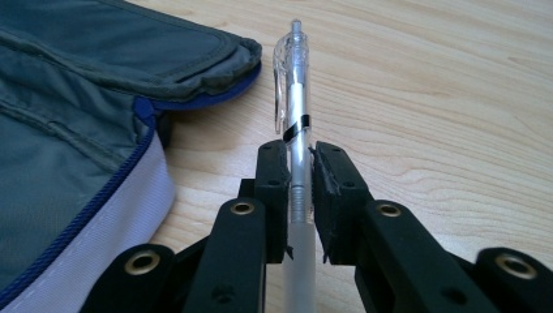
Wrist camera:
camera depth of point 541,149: 7.0 inches.
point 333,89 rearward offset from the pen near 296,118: 3.6 inches.
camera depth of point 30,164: 6.0 inches.
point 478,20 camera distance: 9.6 inches.
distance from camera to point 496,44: 9.0 inches.
